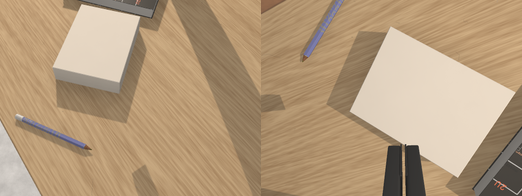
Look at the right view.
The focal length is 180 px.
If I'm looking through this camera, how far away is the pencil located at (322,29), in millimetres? 274 mm
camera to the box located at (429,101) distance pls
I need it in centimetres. 21.4 cm
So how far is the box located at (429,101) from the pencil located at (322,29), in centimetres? 19.1 cm
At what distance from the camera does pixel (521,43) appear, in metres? 0.211 m
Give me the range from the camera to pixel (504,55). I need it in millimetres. 218 mm
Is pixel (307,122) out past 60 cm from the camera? no
